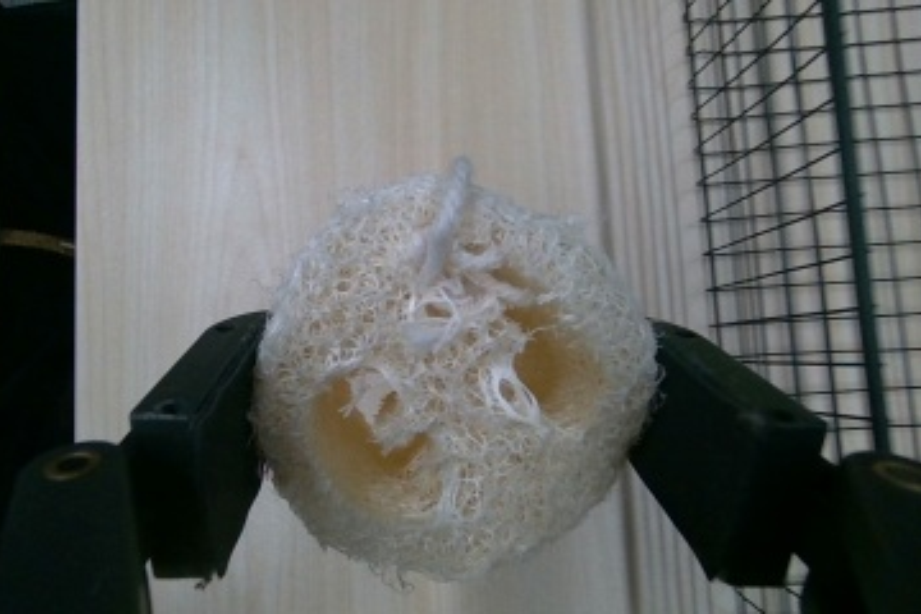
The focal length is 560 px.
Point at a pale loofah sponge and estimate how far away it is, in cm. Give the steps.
Position in the image: (456, 364)
Edges: (354, 557), (536, 216)
Apparent size = √((536 - 354)² + (557 - 216)²) = 387 px
True size ≈ 5.0 cm
Distance from the camera = focal length · true size / apparent size = 560 · 5.0 / 387 = 7.2 cm
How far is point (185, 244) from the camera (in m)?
0.223
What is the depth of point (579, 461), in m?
0.071
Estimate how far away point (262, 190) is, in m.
0.222
